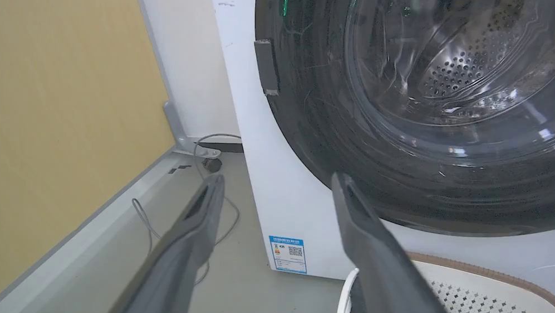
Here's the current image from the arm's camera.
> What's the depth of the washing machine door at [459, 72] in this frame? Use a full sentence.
The washing machine door at [459, 72] appears at a camera distance of 0.332 m.
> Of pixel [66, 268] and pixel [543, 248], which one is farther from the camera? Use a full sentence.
Between pixel [543, 248] and pixel [66, 268], the greater distance from the camera belongs to pixel [66, 268].
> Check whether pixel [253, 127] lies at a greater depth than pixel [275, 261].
No.
